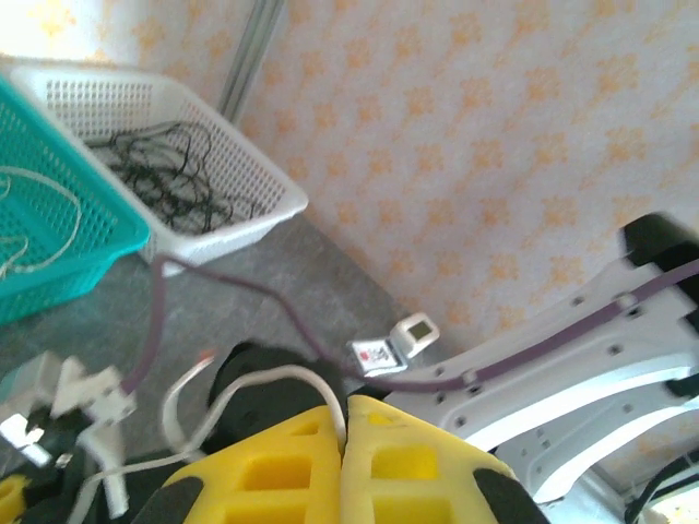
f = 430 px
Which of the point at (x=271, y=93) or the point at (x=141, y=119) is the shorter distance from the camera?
The point at (x=141, y=119).
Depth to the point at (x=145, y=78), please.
68.0 centimeters.
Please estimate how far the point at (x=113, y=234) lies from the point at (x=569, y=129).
61.4 centimeters.
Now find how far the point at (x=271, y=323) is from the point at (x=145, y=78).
44.5 centimeters.
